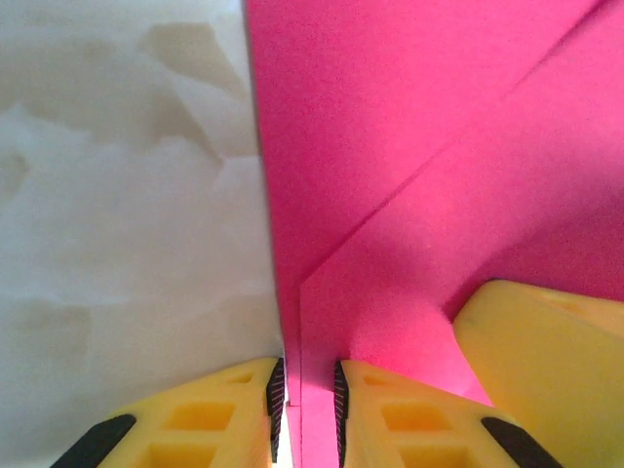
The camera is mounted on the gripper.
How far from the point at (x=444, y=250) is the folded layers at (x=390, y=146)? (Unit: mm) Approximately 28 mm
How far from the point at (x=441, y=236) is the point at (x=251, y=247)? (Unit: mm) Approximately 40 mm
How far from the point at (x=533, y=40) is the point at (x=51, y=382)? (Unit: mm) Approximately 103 mm
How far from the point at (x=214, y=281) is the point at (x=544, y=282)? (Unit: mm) Approximately 78 mm
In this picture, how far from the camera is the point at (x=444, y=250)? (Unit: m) Approximately 0.08 m
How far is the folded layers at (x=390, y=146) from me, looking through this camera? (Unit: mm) Approximately 69 mm
